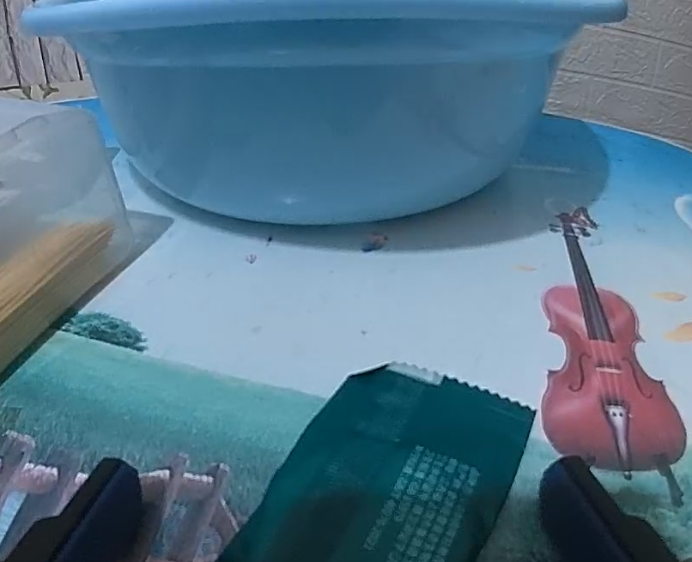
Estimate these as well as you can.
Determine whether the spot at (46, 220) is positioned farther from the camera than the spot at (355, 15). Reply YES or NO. YES
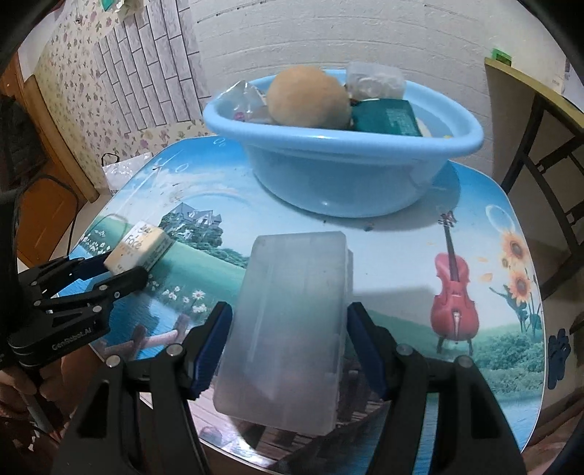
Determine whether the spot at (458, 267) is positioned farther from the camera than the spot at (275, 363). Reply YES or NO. YES
